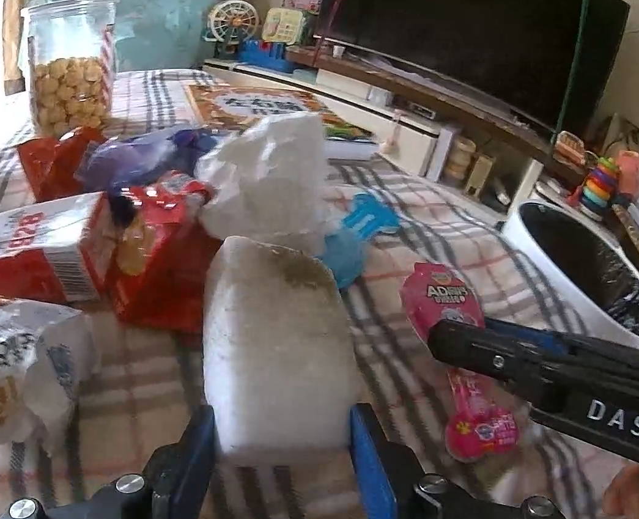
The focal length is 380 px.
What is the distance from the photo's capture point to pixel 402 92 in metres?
1.330

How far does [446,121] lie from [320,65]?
548 mm

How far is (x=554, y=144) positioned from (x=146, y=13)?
5.996 feet

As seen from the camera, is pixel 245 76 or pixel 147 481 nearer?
pixel 147 481

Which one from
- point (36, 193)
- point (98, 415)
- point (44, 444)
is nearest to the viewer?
point (44, 444)

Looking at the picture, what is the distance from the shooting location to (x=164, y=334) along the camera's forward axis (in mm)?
156

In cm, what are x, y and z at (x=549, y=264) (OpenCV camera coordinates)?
(17.9, -0.3, 25.4)

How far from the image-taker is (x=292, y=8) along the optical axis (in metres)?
1.589

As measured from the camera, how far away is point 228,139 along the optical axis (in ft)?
0.567

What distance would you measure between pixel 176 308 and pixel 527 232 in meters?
0.274

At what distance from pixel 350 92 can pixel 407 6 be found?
47.0cm

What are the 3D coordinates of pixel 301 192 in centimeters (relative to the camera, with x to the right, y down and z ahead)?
(-0.8, -3.1, 17.5)

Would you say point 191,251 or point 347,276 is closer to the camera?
point 191,251

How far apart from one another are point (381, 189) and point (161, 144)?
18.2 cm

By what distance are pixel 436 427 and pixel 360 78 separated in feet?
4.803

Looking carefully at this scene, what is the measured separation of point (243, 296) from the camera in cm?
11.8

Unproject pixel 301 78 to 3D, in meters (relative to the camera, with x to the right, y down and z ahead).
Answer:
(-0.058, -0.782, 1.492)

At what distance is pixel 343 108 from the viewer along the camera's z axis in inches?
56.47

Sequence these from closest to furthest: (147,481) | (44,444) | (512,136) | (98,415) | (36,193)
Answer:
(147,481), (44,444), (98,415), (36,193), (512,136)

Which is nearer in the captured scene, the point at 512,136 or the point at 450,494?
the point at 450,494

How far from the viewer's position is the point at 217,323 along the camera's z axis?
112 mm

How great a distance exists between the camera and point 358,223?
241 millimetres

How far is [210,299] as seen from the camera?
0.121 meters
